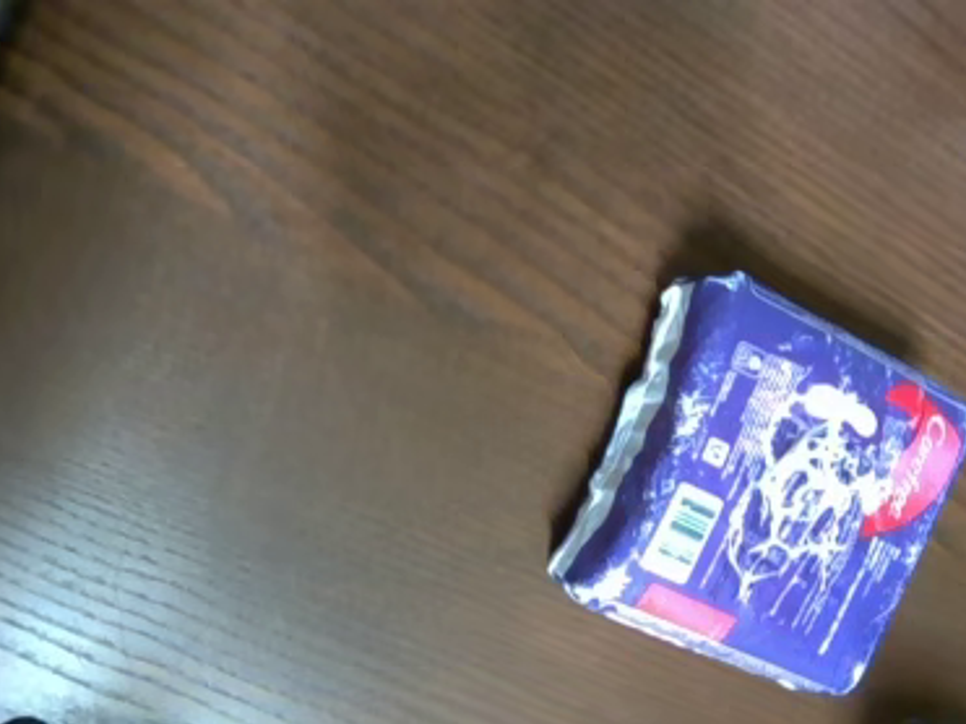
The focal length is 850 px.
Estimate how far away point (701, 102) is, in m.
0.34
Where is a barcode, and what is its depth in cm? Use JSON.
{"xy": [680, 537], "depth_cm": 29.6}
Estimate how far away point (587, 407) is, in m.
0.34
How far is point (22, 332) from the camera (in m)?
0.29
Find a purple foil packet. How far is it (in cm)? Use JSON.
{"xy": [785, 454], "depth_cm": 30.0}
